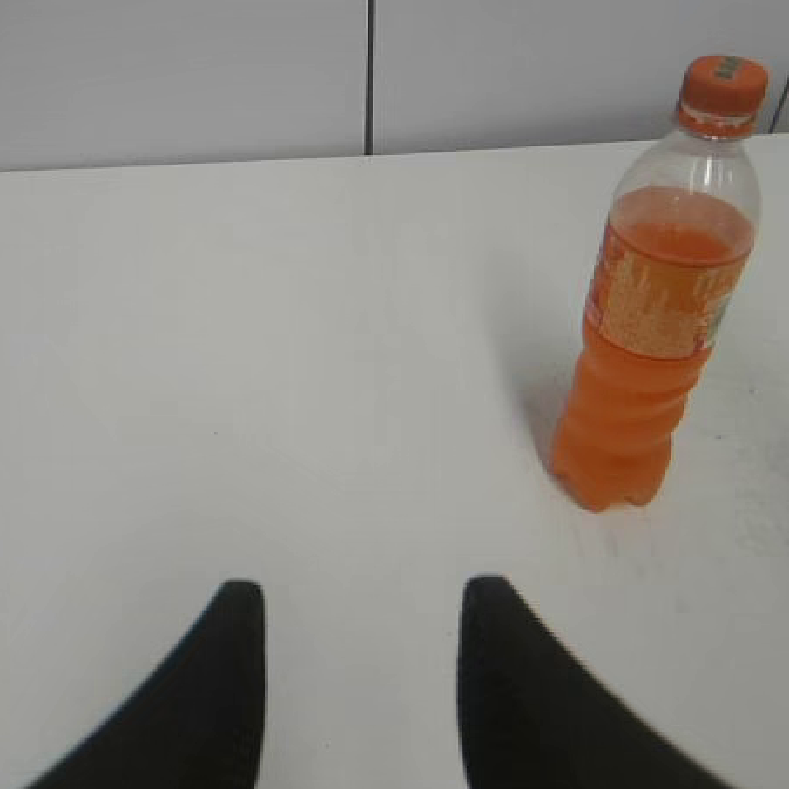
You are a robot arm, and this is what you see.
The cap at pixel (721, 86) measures 2.9 centimeters across.
